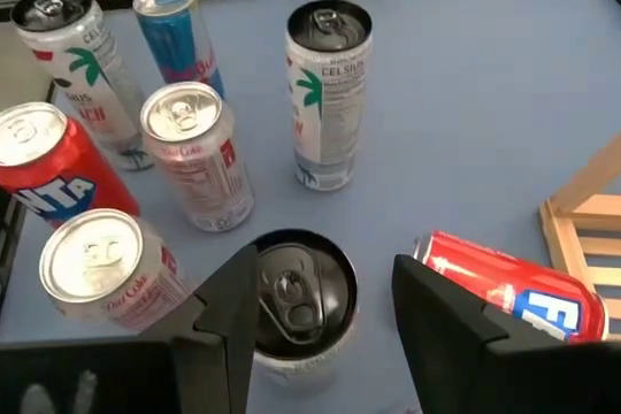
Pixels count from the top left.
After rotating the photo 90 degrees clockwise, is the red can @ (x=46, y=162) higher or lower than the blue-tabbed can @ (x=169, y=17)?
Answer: Higher.
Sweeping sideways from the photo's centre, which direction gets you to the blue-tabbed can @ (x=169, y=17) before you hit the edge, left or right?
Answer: Left.
